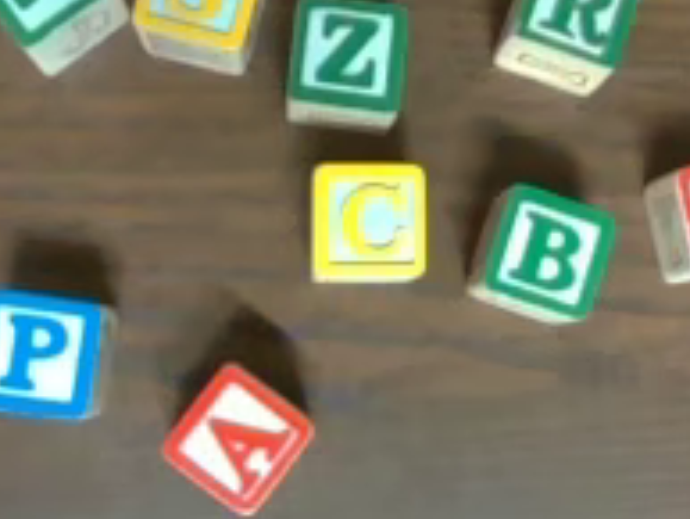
Prompt: How far would I have to move to get from point <395, 134> to point <162, 109> in a straight line (m)? A rough figure will do.
Response: 0.07

Prompt: What is the distance between point <441, 334> and point <398, 137>, measured point to point (m)? A rough figure will do.
Response: 0.06

Prompt: What's the camera depth reading for point <395, 134> (m)? A rough figure will do.
Response: 0.34

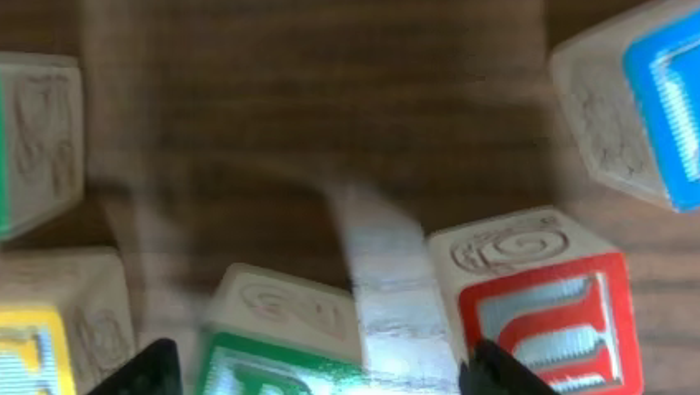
Prompt: How far would I have to move to get from point <260, 205> to point <573, 328> in a straight line (m)? A rough figure will do.
Response: 0.07

Prompt: What is the distance between point <560, 276> and point <297, 323>, measured point to point (m)? A rough figure will do.
Response: 0.05

Prompt: What's the camera depth reading for point <573, 328> (m)? A rough figure will do.
Response: 0.10

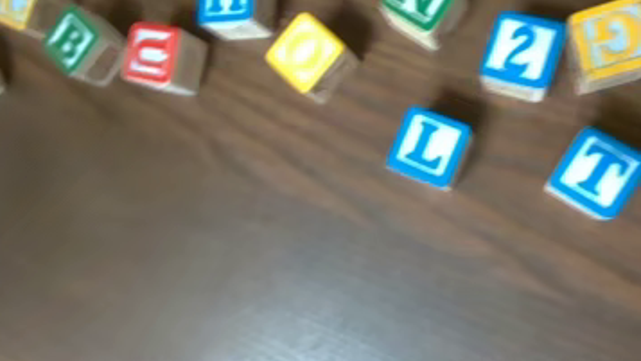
Prompt: How far would I have to move to get from point <519, 329> to point <374, 144> in a straight line (m)? A rough figure will do.
Response: 0.12

Prompt: What is the distance between point <270, 153> and point <17, 203>, measured point to point (m)? A rough figure will do.
Response: 0.18

Prompt: What's the camera depth reading for point <374, 144> (m)? A rough figure will do.
Response: 0.31

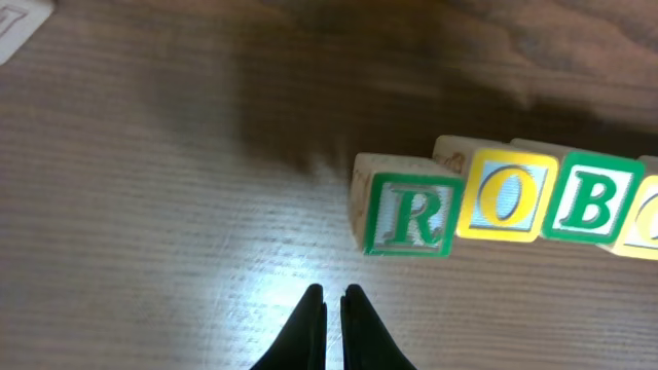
Prompt: How far would I have to move to get from point <58, 251> to point <452, 196> in a straight line (m)? A rough figure will do.
Response: 0.15

Prompt: What is the distance between point <30, 195> and point <353, 174>, measured point to point (m)? A rough figure will do.
Response: 0.12

Prompt: What's the camera depth reading for point <353, 174> (m)? A rough figure will do.
Response: 0.13

